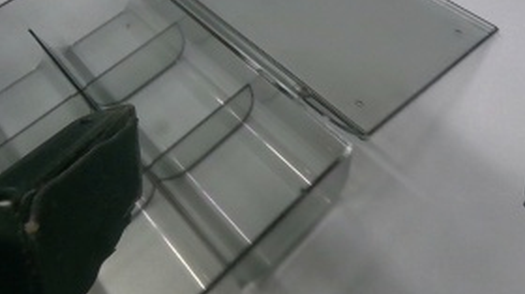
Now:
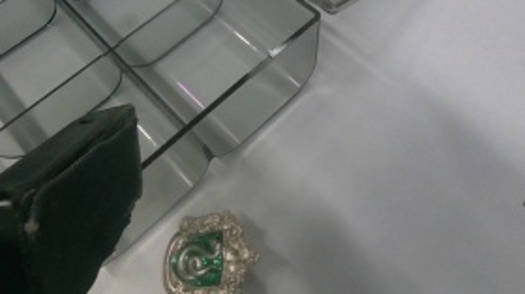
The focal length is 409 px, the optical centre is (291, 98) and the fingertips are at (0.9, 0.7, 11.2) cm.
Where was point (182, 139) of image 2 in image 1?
[225, 279]
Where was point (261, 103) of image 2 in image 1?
[296, 226]
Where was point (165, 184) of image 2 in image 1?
out of view
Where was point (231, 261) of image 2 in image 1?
out of view
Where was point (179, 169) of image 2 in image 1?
out of view
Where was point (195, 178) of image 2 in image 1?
out of view
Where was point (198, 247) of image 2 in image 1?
out of view
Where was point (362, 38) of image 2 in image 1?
[392, 145]
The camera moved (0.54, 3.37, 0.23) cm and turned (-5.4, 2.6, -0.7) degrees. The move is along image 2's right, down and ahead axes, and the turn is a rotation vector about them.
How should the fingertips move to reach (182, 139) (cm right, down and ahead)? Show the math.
Match in image 1: (225, 279)
Lens distortion: small
With the camera's turn undone = (225, 279) rotated by (5.4, -2.6, 0.7) degrees = (207, 235)
Disparity in y = 235 - 139 = 96 px
Pixels from centre = 235 - 98 = 137 px
Depth = (focal length * move down - pixels from centre * move ahead) / disparity = (409 * 3.37 - 137 * 0.23) / 96 = (1378.33 - 31.51) / 96 = 1346.82 / 96 = 14.0 cm
Right of the camera = (x - centre x) * depth / focal length = (182 - 291) * 14.0 / 409 = -3.7 cm
Down from the camera = (y - centre y) * depth / focal length = (139 - 98) * 14.0 / 409 = 1.4 cm
Offset = (right, down, depth) - fingertips = (-3.7, 1.4, 14.0) - (0.9, 0.7, 11.2) = (-4.6, 0.7, 2.8) cm
If I closed now, would that point be between the fingertips? no
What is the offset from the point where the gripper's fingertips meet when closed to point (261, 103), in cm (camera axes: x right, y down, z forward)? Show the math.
Match in image 1: (296, 226)
Lens distortion: small
With the camera's turn undone = (296, 226) rotated by (5.4, -2.6, 0.7) degrees = (276, 185)
Disparity in y = 185 - 103 = 82 px
Pixels from centre = 185 - 98 = 87 px
Depth = (focal length * move down - pixels from centre * move ahead) / disparity = (409 * 3.37 - 87 * 0.23) / 82 = (1378.33 - 20.01) / 82 = 1358.32 / 82 = 16.6 cm
Right of the camera = (x - centre x) * depth / focal length = (261 - 291) * 16.6 / 409 = -1.2 cm
Down from the camera = (y - centre y) * depth / focal length = (103 - 98) * 16.6 / 409 = 0.2 cm
Offset = (right, down, depth) - fingertips = (-1.2, 0.2, 16.6) - (0.9, 0.7, 11.2) = (-2.1, -0.5, 5.4) cm
If I closed now, would that point be between the fingertips? no
